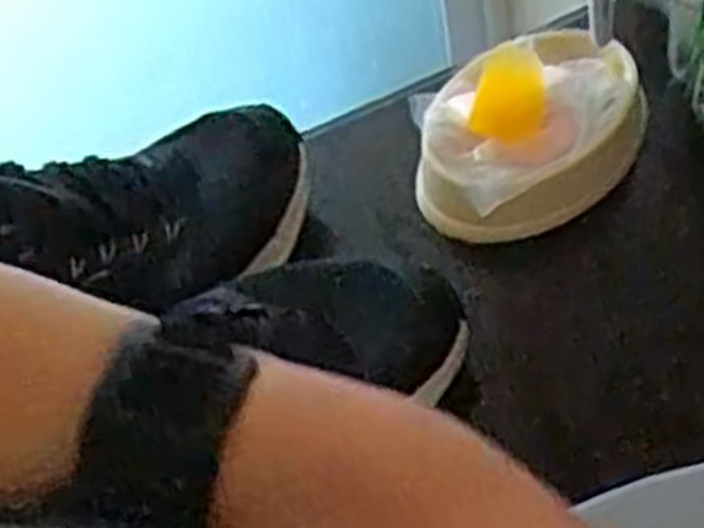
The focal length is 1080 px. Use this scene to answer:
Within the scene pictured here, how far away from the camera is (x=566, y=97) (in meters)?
0.595

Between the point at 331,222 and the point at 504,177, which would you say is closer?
the point at 504,177

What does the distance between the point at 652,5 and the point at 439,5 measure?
1.515 ft

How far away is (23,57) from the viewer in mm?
1473

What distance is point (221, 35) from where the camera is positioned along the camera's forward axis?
132.8 cm

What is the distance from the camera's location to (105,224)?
0.574 metres

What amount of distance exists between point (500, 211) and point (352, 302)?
0.345ft

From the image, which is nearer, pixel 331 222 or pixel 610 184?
pixel 610 184

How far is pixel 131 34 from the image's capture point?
1.407 m

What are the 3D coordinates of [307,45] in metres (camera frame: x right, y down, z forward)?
(-0.048, -0.244, 1.225)

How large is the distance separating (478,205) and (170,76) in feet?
2.997

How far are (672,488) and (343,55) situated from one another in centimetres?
82.1

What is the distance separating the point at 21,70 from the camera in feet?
4.903

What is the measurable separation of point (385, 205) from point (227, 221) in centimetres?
11.3

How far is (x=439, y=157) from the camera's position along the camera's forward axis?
0.606m

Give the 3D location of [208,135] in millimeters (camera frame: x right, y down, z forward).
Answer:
(-80, -73, 631)

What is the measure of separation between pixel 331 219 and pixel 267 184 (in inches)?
3.37

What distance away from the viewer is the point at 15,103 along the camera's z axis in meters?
1.544

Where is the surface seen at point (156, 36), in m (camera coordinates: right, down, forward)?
(-0.236, -0.280, 1.378)

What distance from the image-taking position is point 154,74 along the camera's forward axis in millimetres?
1431
